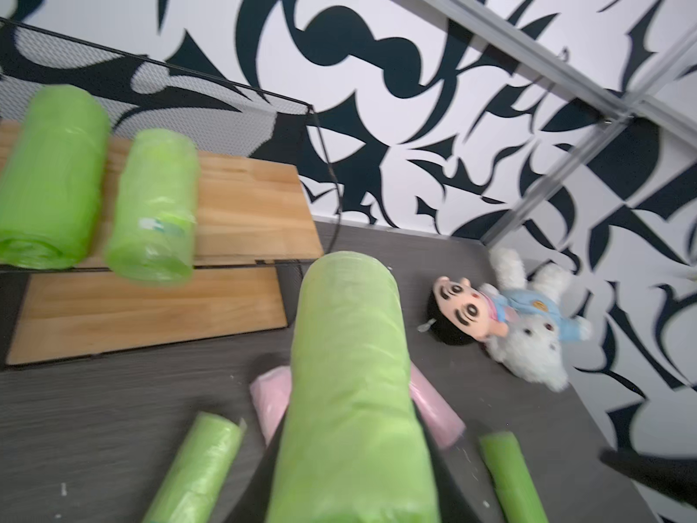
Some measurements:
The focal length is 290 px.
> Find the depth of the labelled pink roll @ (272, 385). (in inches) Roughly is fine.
The camera is 13 in from the labelled pink roll @ (272, 385).
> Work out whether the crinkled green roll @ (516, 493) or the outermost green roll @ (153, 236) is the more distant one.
The crinkled green roll, it's more distant.
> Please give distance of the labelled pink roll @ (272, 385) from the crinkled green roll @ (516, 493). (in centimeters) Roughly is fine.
The distance is about 36 cm.
